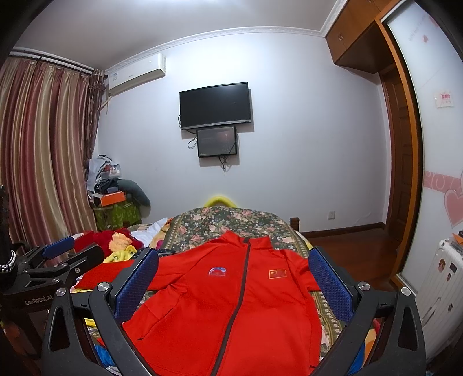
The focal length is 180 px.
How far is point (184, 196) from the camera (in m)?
1.959
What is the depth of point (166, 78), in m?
1.679
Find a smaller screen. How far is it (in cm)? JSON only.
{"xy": [217, 142], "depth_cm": 171.5}
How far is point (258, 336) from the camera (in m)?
0.273
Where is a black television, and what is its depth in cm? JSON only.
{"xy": [216, 106], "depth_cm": 164.4}
